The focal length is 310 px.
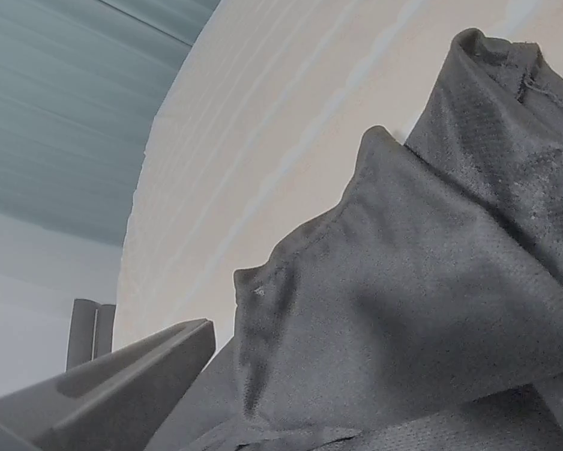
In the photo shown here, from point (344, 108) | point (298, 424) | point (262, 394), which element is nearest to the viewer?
point (298, 424)

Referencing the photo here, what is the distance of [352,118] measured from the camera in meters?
0.183

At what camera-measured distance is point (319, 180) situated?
0.196 m

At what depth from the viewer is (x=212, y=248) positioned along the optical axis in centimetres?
32.0

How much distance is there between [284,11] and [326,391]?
0.404 meters

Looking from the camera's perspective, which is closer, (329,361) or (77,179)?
(329,361)

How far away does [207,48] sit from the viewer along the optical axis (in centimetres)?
75.7

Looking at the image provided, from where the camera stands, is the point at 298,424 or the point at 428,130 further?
the point at 298,424

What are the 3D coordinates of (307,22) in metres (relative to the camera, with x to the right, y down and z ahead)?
(0.020, -0.207, 0.277)

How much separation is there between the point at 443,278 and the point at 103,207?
2.371m

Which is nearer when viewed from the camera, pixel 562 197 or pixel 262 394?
pixel 562 197

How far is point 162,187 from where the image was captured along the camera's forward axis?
64.1 cm

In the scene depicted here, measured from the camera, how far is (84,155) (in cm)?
174.2

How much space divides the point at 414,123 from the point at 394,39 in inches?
2.78

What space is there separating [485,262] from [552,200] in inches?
1.15

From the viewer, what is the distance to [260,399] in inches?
6.53

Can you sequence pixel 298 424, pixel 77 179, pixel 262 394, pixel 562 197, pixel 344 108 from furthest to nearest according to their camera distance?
pixel 77 179
pixel 344 108
pixel 262 394
pixel 298 424
pixel 562 197

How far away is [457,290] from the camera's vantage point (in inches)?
3.80

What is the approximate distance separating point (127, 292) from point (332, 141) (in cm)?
69.3

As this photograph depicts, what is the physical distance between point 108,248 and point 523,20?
2.657m

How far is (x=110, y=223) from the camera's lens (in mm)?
2211

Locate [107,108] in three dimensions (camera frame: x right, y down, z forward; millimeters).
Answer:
(-979, -588, 1556)

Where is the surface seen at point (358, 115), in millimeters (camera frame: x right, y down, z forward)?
(46, -67, 178)
